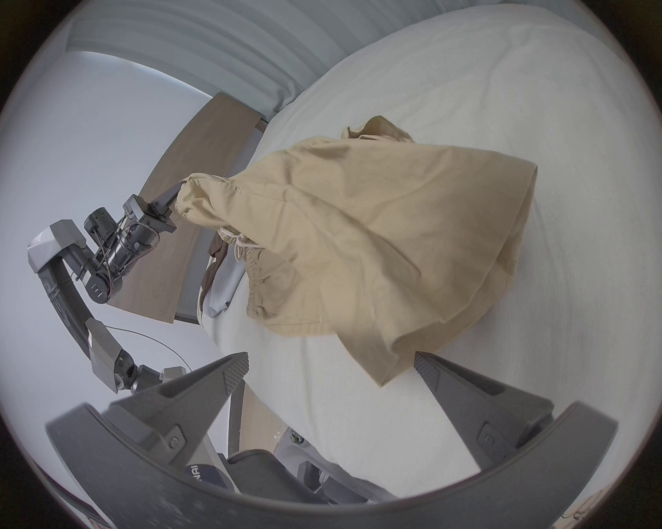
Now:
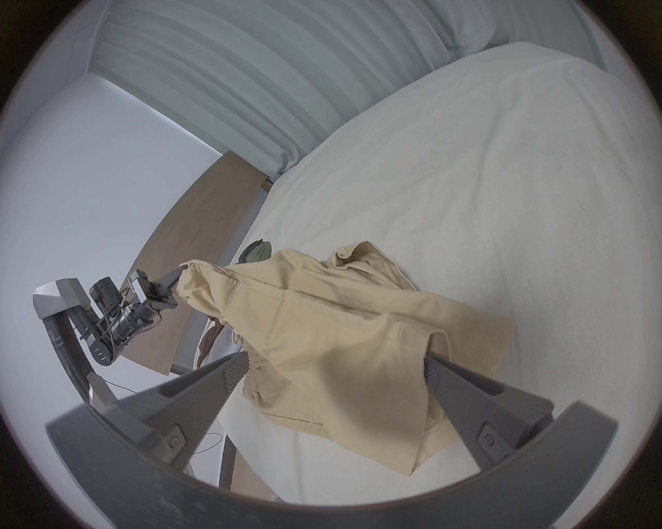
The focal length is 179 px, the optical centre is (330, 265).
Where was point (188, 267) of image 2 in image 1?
[187, 181]
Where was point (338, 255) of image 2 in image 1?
[350, 129]
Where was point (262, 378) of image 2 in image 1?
[267, 290]
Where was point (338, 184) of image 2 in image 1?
[343, 105]
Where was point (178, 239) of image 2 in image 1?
[173, 184]
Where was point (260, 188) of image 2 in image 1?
[254, 128]
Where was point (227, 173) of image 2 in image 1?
[220, 114]
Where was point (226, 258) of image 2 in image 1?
hidden
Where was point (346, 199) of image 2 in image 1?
[352, 114]
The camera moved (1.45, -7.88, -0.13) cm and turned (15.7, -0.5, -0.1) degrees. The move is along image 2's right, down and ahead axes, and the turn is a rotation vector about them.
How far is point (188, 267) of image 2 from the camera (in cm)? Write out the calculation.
In image 1: (187, 181)
Lens distortion: too large to triangulate
Depth ≈ 27.2 cm
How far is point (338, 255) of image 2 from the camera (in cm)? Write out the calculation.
In image 1: (350, 129)
Lens distortion: too large to triangulate
Depth ≈ 18.8 cm
